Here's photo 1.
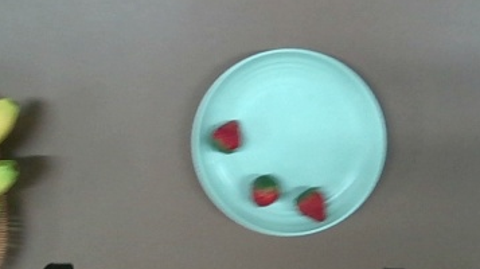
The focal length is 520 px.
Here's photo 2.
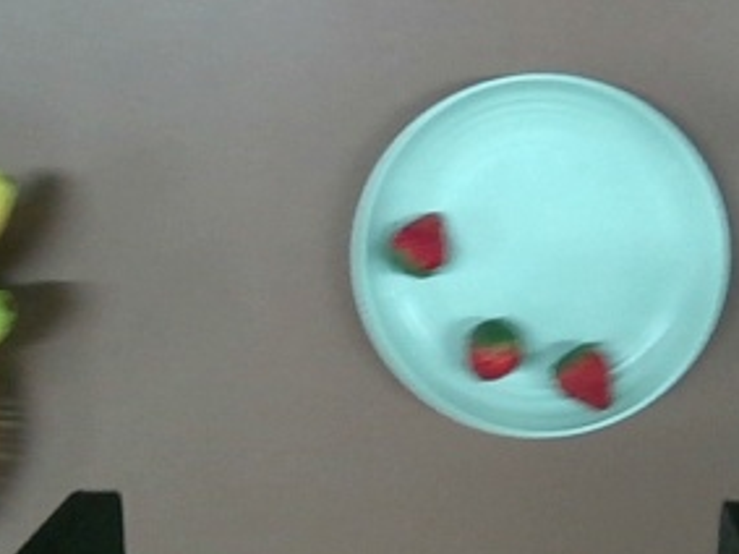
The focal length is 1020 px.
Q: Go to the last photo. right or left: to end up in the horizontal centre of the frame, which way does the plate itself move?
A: left
